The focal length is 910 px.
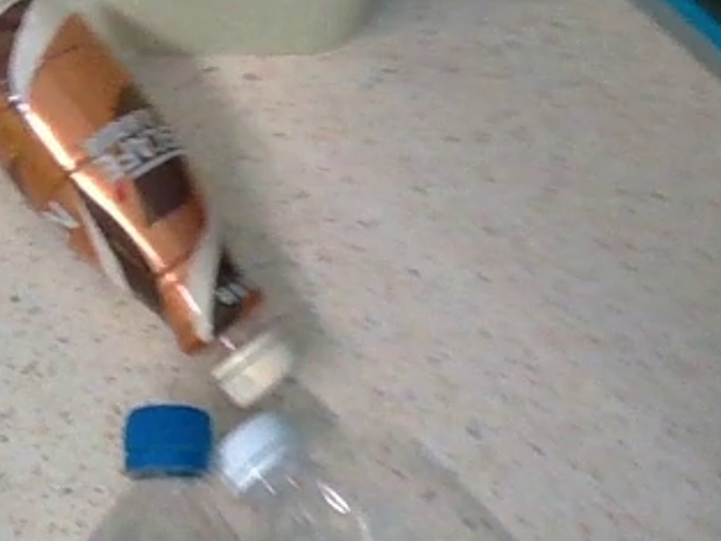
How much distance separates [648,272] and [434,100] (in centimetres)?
12.3

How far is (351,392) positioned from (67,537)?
11.9 centimetres

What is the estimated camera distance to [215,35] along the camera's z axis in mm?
381

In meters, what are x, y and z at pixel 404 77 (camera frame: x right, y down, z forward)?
(0.020, -0.086, 0.409)

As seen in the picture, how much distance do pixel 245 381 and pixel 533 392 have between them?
0.405 feet

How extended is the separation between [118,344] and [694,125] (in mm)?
281

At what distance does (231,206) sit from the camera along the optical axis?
1.237 ft

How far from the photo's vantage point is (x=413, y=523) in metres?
0.348

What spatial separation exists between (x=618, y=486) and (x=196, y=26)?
0.256m

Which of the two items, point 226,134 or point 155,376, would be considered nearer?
point 155,376

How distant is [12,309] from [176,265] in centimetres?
7.6

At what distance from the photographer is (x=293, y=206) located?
382 millimetres

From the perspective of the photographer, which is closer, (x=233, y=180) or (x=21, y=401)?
(x=21, y=401)

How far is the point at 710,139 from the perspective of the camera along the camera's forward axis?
1.400 feet

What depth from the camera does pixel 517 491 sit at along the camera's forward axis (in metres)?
0.359

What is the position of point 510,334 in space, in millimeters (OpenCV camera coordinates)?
(63, 27, 380)

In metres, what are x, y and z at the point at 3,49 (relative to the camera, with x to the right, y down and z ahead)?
(-0.121, -0.075, 0.312)

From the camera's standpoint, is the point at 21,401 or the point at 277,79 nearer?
the point at 21,401

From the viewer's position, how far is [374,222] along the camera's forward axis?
38.5 centimetres

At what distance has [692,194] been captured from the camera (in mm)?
416

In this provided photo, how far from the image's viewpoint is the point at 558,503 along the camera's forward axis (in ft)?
1.181
